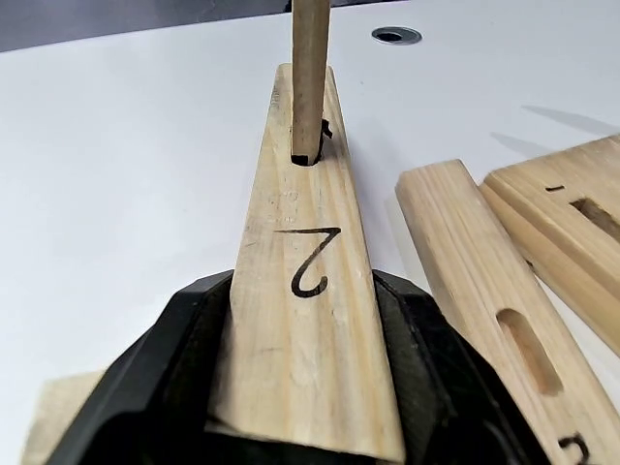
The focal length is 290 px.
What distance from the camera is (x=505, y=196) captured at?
0.483 ft

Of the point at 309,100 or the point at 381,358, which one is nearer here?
the point at 381,358

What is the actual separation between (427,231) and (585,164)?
99mm

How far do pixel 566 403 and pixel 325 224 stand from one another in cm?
9.5

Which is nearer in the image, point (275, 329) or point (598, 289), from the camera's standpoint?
point (275, 329)

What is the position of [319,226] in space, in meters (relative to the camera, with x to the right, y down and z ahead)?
(0.003, -0.009, 0.098)

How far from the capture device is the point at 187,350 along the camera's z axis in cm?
6.1

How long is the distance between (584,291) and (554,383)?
5.3 centimetres

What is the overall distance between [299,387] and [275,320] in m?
0.018

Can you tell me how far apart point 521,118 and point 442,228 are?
17.4 centimetres

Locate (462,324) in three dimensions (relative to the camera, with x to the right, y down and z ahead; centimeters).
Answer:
(5.8, 2.7, 11.2)

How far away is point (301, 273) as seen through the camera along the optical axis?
8.7cm

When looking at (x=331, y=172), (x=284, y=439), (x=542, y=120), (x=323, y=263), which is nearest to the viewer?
(x=284, y=439)

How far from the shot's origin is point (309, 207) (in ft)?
0.337

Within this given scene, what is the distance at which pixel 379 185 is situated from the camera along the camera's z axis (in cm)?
18.9

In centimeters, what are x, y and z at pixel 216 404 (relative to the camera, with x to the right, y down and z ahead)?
(-2.1, 3.4, 6.7)

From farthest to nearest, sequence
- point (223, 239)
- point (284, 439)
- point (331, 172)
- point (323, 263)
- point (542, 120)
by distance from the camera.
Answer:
point (542, 120) → point (223, 239) → point (331, 172) → point (323, 263) → point (284, 439)

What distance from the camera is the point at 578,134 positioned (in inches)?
8.74

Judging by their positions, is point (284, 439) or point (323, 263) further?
point (323, 263)

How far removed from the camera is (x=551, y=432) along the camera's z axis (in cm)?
8.7

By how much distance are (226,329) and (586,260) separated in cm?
14.4

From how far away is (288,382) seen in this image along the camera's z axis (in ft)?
0.223

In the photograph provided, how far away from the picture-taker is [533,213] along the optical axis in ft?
0.450
